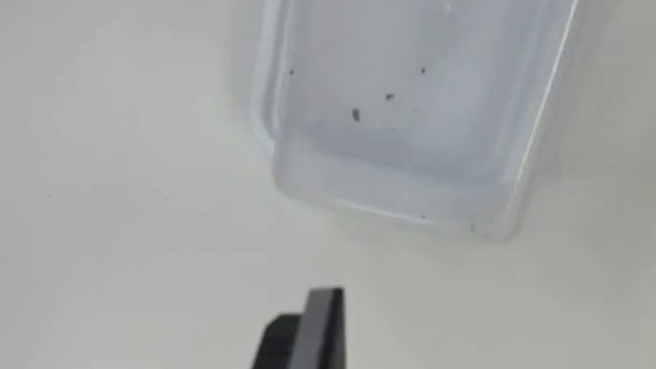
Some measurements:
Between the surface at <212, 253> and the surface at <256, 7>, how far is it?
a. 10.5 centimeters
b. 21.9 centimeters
a. 10.5 centimeters
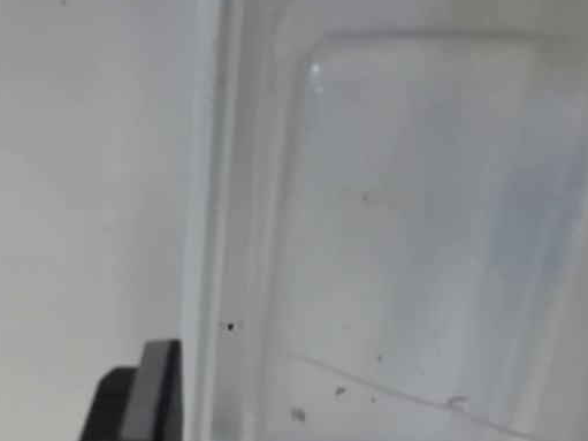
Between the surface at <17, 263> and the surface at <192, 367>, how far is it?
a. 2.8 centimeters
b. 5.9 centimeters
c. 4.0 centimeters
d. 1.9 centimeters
b. 5.9 centimeters
